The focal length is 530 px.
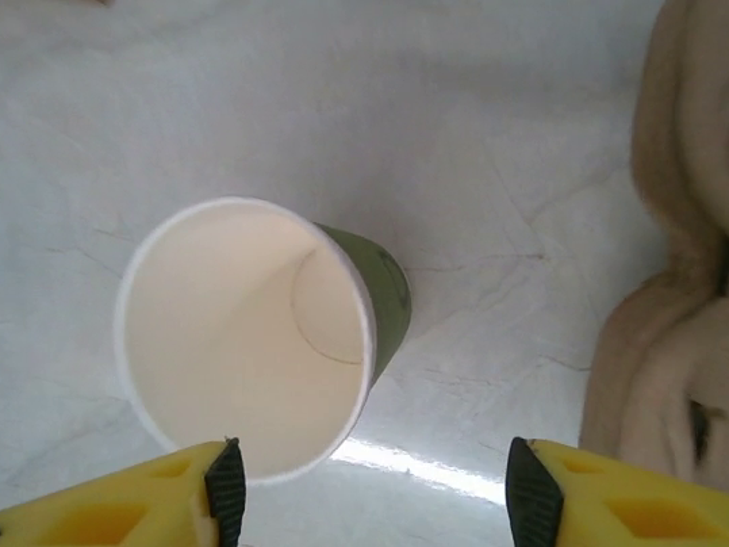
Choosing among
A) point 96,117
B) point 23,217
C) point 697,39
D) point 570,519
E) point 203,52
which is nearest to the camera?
point 570,519

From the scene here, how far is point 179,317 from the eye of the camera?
7.42 inches

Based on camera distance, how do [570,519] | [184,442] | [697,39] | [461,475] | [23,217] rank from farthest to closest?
[23,217]
[461,475]
[184,442]
[697,39]
[570,519]

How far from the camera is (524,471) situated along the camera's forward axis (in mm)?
84

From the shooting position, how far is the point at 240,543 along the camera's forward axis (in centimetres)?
29.5

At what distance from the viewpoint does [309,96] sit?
0.264m

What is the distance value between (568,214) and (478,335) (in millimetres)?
67

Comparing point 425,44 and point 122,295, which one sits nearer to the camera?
point 122,295

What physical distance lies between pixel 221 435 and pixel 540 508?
0.126 m

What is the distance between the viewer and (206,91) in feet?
0.924

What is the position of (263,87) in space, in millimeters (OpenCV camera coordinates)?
(-52, -95, 271)

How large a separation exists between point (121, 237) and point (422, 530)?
0.748 ft

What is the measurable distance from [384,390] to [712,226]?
0.542ft

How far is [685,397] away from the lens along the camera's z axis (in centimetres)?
12.9

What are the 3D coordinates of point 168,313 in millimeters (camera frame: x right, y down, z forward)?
(-68, 14, 185)

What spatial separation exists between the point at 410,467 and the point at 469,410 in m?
0.042

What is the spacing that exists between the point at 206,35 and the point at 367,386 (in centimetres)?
22.1

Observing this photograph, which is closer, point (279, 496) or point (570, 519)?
point (570, 519)

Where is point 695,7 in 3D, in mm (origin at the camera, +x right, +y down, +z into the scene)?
(86, -69, 136)

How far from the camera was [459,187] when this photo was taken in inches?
9.61

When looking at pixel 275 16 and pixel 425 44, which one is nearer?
pixel 425 44

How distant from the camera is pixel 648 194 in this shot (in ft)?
0.562

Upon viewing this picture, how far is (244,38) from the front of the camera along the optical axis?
0.272 meters
